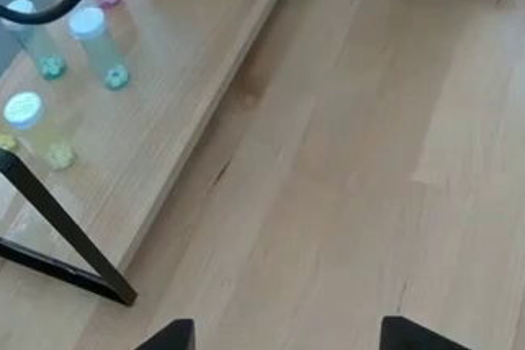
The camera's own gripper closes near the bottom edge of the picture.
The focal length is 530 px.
Query: how much to move the arm left or right and up or down so it lines up with the white cap at [25, 110]
(A) left 157 millimeters; up 22 millimeters
(B) right 157 millimeters; down 22 millimeters
(C) left 157 millimeters; down 22 millimeters
(D) right 157 millimeters; up 22 millimeters
Result: (A) left 157 millimeters; up 22 millimeters
Query: How far does the hand need to go straight ahead to be even with the white cap at [25, 110]?
(A) 268 millimeters
(B) 130 millimeters
Result: (A) 268 millimeters
